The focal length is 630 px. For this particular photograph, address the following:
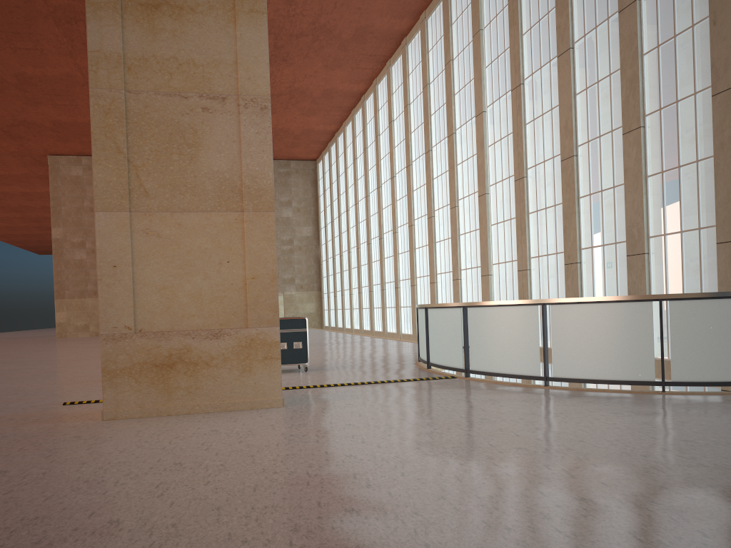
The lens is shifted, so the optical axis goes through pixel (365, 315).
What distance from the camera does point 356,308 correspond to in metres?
51.6

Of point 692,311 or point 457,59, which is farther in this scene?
point 457,59

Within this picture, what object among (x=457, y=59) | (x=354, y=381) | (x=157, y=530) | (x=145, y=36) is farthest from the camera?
(x=457, y=59)

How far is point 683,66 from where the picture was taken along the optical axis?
52.7ft

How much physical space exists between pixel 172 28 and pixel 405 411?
7705mm

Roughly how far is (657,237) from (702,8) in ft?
18.6

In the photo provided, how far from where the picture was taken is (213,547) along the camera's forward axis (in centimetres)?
466

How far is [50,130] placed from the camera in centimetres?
5208

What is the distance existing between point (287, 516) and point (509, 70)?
23571 mm

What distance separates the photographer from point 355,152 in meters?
49.4

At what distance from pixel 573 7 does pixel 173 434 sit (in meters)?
19.0

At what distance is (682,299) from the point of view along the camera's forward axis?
36.4ft

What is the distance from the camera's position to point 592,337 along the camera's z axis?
11950 millimetres

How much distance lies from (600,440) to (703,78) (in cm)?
1193

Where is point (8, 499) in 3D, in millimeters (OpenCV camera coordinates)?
(-3469, 1788, 6146)

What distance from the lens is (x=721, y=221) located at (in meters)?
14.9

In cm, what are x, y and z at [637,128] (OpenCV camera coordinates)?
(757, -520, 1761)

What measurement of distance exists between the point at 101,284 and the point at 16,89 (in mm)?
39903

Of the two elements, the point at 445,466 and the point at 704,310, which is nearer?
the point at 445,466

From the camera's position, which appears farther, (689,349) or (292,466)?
(689,349)

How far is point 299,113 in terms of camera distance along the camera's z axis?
50.1 meters

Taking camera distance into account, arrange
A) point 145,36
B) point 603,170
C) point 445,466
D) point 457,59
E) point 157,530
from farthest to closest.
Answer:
point 457,59
point 603,170
point 145,36
point 445,466
point 157,530

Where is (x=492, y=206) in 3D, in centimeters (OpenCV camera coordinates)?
(540, -464, 2690)
